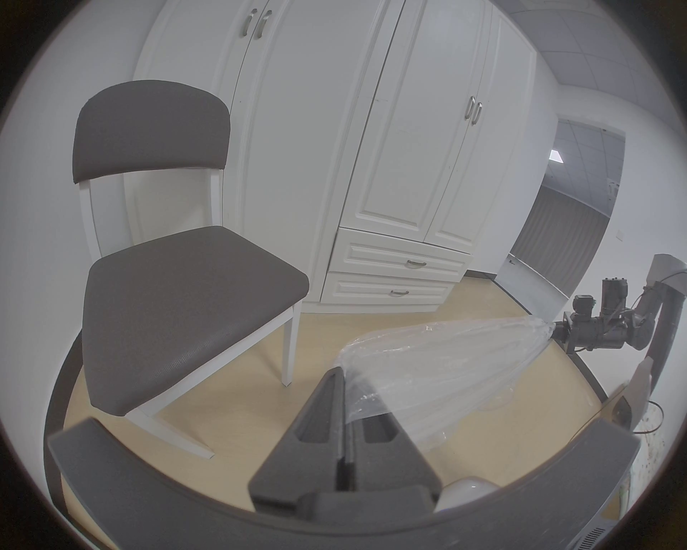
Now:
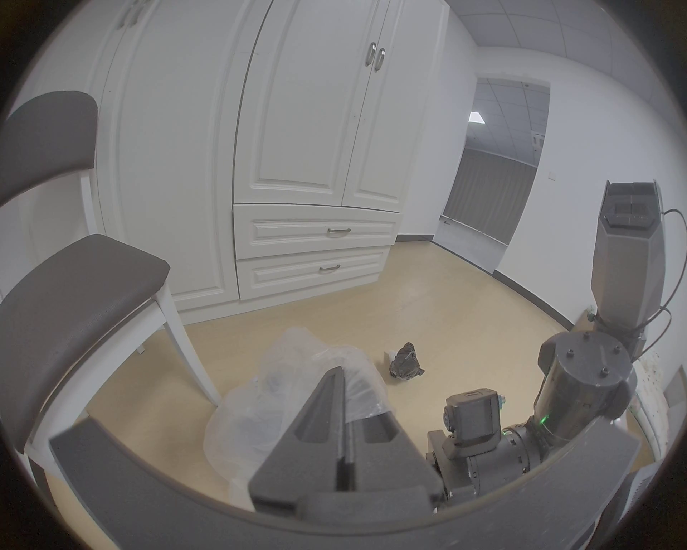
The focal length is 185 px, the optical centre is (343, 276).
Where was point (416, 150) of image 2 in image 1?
[496, 199]
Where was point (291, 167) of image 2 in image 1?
[391, 204]
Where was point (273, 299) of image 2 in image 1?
[345, 308]
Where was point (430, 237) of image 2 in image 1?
[493, 277]
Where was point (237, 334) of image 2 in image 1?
[311, 331]
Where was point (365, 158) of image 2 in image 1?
[451, 203]
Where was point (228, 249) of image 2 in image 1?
[324, 261]
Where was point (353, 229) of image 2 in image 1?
[428, 264]
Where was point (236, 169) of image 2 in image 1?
[347, 200]
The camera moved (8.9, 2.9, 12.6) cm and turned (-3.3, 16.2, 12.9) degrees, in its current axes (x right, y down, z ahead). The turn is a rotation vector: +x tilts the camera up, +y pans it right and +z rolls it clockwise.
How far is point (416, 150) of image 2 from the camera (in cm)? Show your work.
Same point in image 1: (496, 199)
Lens distortion: too large to triangulate
Depth by eye: about 76.2 cm
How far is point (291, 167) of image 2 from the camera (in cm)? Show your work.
Same point in image 1: (391, 204)
Lens distortion: too large to triangulate
Depth by eye: about 52.1 cm
